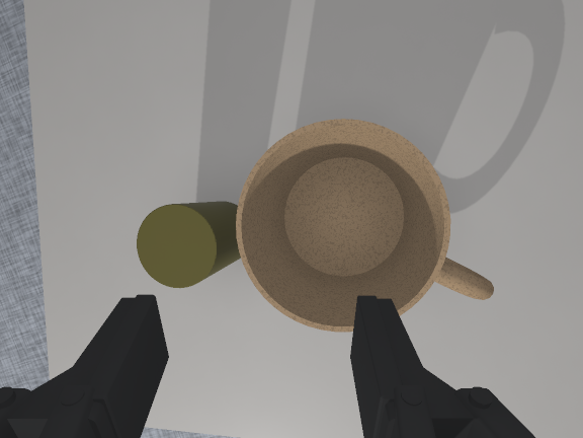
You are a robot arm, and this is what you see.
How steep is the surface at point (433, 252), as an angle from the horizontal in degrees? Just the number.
86
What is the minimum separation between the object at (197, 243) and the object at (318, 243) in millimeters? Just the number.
15
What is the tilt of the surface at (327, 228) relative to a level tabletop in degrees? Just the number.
0
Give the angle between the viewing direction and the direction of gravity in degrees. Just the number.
10
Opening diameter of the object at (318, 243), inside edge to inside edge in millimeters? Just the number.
85
